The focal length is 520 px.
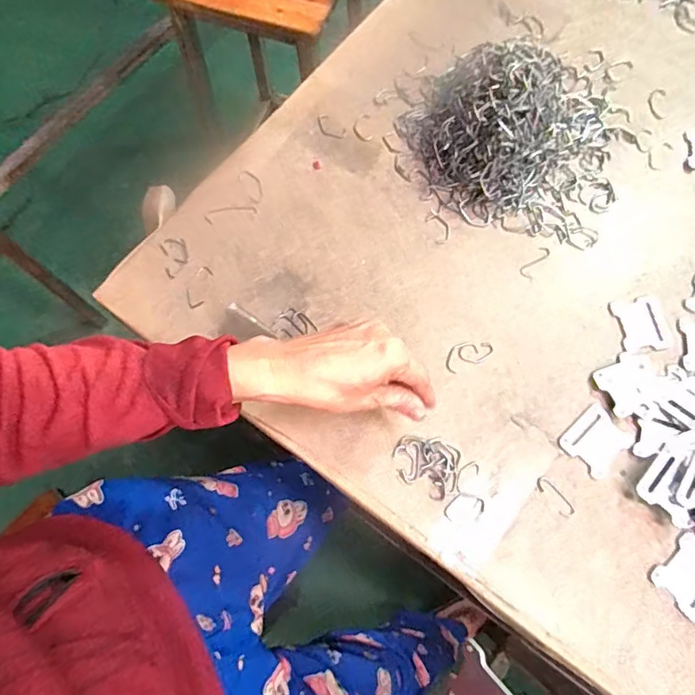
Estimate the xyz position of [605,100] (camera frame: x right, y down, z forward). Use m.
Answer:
(0.277, -0.265, 0.553)

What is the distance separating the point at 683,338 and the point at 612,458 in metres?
0.134

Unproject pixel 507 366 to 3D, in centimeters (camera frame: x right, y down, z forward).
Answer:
(14.2, 1.7, 45.8)

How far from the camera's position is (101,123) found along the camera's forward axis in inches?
57.73

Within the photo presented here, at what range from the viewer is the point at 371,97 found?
1.811ft

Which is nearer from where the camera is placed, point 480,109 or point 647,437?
point 647,437

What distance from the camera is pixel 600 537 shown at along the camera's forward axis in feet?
1.348

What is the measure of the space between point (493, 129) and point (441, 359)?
0.218 metres

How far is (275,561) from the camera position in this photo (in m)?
0.579

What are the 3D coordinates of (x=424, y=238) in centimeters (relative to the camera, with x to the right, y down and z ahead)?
(7.4, -10.6, 50.0)

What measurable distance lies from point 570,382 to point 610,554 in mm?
141

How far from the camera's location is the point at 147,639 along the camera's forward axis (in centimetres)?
36.9

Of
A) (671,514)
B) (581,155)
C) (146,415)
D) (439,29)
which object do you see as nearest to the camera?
(146,415)

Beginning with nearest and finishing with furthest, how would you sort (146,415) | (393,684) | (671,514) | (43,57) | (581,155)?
(146,415)
(671,514)
(581,155)
(393,684)
(43,57)

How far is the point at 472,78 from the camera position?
481 mm

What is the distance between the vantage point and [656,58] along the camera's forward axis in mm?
581

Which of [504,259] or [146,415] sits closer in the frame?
[146,415]

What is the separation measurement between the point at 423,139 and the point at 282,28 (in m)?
0.448

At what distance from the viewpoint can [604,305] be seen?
477 millimetres

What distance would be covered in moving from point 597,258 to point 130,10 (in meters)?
1.843

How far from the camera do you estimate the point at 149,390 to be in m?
0.329

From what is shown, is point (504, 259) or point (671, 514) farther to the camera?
point (504, 259)

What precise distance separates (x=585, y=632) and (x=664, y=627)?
0.060m
